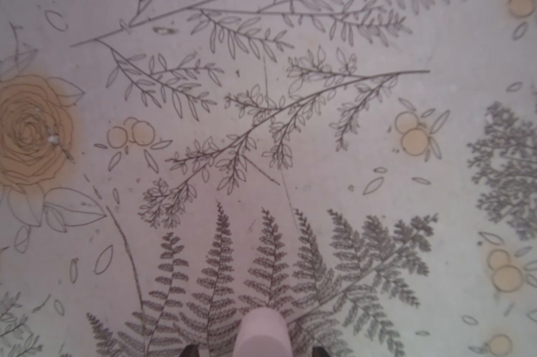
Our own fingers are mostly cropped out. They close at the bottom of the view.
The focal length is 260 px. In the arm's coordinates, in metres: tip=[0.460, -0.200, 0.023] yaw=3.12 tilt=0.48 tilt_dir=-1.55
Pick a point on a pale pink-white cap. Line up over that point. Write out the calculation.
Pale pink-white cap: at (262, 353)
Going straight down, the gripper lands at: (261, 355)
Gap right in the image ≈ 0.001 m
Gap up in the image ≈ 0.007 m
Image right, in the arm's axes = (cos(yaw), sin(yaw)) = (cos(3.12), sin(3.12)) = (-1.000, 0.022)
Image up, in the arm's axes = (-sin(yaw), cos(yaw)) = (-0.022, -1.000)
Move = gap right · image right + gap up · image up = 0.001 · (-1.000, 0.022) + 0.007 · (-0.022, -1.000) = (-0.001, -0.007) m
New position = tip + move = (0.460, -0.200) + (-0.001, -0.007) = (0.459, -0.207) m
Length of the move = √((-0.001)² + (-0.007)²) = 0.007 m
Lined up before moving (within 0.02 m)? 0.007 < 0.02, so yes
